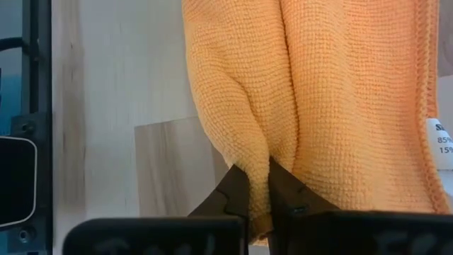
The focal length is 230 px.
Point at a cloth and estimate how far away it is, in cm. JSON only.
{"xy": [312, 69], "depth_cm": 9.3}
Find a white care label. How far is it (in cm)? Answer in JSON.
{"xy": [437, 149], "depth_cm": 9.3}
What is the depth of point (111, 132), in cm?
10.0
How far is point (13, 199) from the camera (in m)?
0.102
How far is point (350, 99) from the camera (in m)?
0.092
